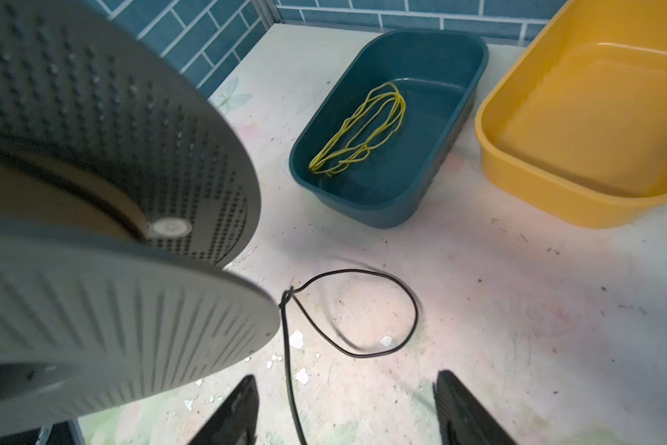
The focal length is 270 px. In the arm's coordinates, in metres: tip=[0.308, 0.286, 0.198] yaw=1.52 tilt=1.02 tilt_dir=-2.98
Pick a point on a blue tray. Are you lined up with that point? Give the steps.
Blue tray: pixel (433, 63)
Where the gripper would land if it went straight down: (406, 393)
Offset right in the picture: about 0.082 m
Offset up in the picture: about 0.359 m
Picture right, in the arm's axes = (cos(yaw), sin(yaw)) = (cos(1.52), sin(1.52)) = (0.051, 0.999)
Picture up, in the arm's axes = (-sin(yaw), cos(yaw)) = (-0.999, 0.051)
Move = offset right * picture right + offset up * picture up = 0.082 * (0.051, 0.999) + 0.359 * (-0.999, 0.051) = (-0.354, 0.100) m
New position = tip + move = (0.308, 0.286) + (-0.354, 0.100) = (-0.046, 0.386) m
Distance to move = sqrt((-0.354)^2 + 0.100^2) = 0.368 m
Lined up (within 0.02 m)? 0.368 >= 0.02, so no
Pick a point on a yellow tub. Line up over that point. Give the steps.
Yellow tub: pixel (600, 125)
Where the gripper would land if it went straight down: (406, 393)
Offset right in the picture: about 0.230 m
Offset up in the picture: about 0.228 m
Picture right, in the arm's axes = (cos(yaw), sin(yaw)) = (cos(1.52), sin(1.52)) = (0.051, 0.999)
Picture up, in the arm's axes = (-sin(yaw), cos(yaw)) = (-0.999, 0.051)
Move = offset right * picture right + offset up * picture up = 0.230 * (0.051, 0.999) + 0.228 * (-0.999, 0.051) = (-0.216, 0.241) m
New position = tip + move = (0.308, 0.286) + (-0.216, 0.241) = (0.092, 0.527) m
Distance to move = sqrt((-0.216)^2 + 0.241^2) = 0.324 m
Lined up already (within 0.02 m)? 0.324 >= 0.02, so no
